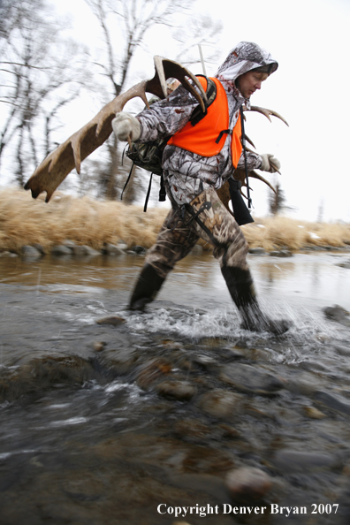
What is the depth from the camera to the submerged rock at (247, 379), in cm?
191.9
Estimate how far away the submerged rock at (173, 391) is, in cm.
174.9
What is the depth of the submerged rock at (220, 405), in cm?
166.3
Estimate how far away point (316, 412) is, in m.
1.626
